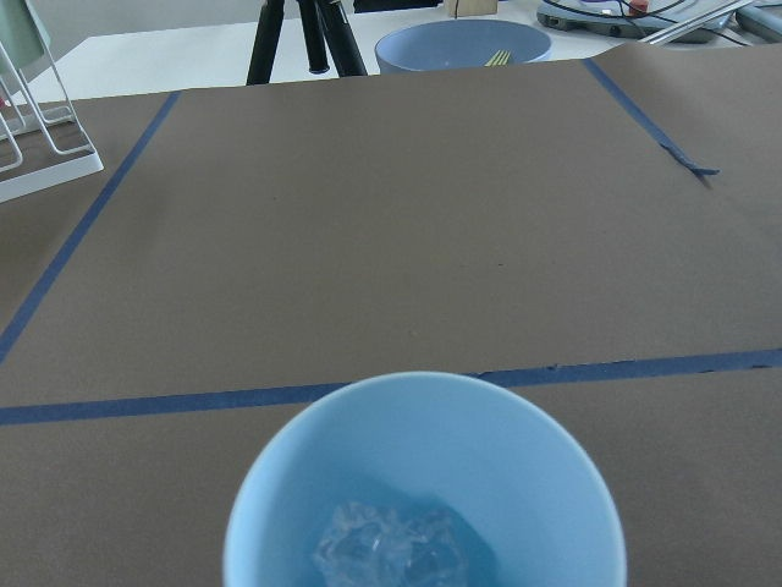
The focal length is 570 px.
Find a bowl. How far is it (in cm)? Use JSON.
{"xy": [400, 440], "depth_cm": 14.7}
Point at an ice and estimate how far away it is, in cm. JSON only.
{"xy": [406, 559], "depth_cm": 16.1}
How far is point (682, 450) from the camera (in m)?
0.215
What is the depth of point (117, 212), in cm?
38.1
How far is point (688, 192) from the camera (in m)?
0.354
